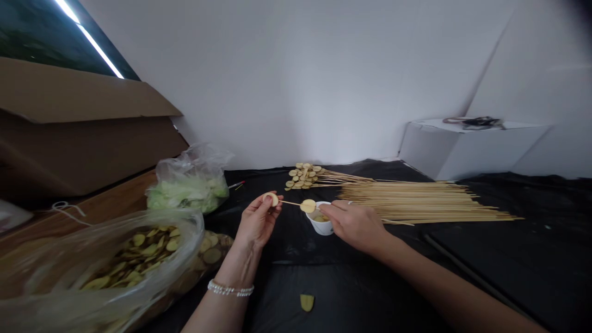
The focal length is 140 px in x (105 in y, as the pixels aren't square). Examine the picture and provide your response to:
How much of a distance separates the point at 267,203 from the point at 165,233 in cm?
30.4

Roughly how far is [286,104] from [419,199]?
0.66 meters

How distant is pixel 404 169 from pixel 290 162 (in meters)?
0.49

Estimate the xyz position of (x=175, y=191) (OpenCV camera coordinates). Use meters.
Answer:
(-0.337, 0.080, 0.385)

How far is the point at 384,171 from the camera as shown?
1.939 feet

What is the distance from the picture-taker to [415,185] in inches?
18.39

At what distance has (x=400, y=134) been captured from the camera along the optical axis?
640 millimetres

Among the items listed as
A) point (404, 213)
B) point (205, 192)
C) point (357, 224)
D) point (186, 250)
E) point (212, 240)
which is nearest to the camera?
point (357, 224)

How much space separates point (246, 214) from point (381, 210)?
0.35m

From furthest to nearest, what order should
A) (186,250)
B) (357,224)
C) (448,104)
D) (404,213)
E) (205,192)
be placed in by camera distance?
(448,104) > (205,192) > (404,213) > (186,250) > (357,224)

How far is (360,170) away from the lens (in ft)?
2.01

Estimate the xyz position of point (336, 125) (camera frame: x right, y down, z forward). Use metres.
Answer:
(0.155, -0.255, 0.639)

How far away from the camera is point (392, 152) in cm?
68.8

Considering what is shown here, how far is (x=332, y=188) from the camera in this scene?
51.8cm

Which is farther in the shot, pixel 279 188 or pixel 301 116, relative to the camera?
pixel 301 116

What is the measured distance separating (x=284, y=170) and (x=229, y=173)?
0.914 ft

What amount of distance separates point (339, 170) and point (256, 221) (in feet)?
1.56

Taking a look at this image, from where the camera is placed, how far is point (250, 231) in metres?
0.25

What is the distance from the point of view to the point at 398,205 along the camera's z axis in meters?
0.39

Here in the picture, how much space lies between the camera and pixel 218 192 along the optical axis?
0.49 m

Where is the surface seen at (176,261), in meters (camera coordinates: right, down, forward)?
(-0.192, 0.189, 0.220)

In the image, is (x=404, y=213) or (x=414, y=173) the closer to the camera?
(x=404, y=213)
